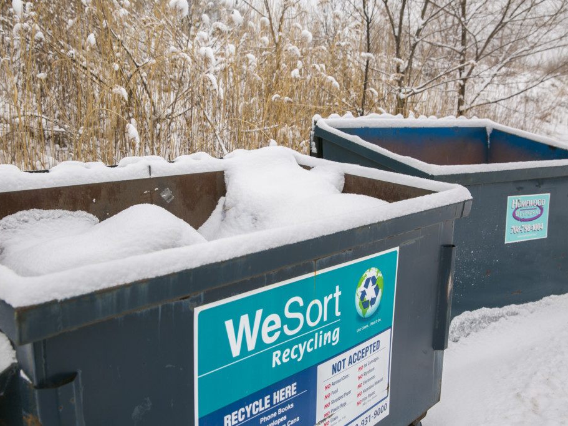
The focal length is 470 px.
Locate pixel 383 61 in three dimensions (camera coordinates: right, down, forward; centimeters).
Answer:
(139, -212, 662)

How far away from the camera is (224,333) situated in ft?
3.32

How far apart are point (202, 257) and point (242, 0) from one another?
420 cm

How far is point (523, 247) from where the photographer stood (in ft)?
8.30

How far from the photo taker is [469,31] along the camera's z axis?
22.0 feet

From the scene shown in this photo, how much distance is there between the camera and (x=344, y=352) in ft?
4.30

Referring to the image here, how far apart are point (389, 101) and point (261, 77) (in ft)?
8.74

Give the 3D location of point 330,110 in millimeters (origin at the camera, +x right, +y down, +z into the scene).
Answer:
(492, -1092, 5046)

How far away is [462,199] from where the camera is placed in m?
1.58

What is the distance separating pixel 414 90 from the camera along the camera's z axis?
19.0 ft

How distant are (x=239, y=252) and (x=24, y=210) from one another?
0.97m

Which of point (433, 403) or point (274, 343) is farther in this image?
point (433, 403)

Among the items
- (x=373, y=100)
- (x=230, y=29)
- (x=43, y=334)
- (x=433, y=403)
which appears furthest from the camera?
(x=373, y=100)

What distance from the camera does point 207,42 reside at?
3.97 m

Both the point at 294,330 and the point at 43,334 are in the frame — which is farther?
the point at 294,330

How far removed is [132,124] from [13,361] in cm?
297

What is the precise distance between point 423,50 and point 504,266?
18.5 feet

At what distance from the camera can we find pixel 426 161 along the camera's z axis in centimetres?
354

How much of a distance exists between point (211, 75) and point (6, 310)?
2.85m

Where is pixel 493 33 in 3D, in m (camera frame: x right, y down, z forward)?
(2.91, -2.50, 6.63)

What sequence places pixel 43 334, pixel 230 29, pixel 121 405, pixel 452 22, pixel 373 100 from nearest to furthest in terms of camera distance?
1. pixel 43 334
2. pixel 121 405
3. pixel 230 29
4. pixel 373 100
5. pixel 452 22

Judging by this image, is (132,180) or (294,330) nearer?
(294,330)

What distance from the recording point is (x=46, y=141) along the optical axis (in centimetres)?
405
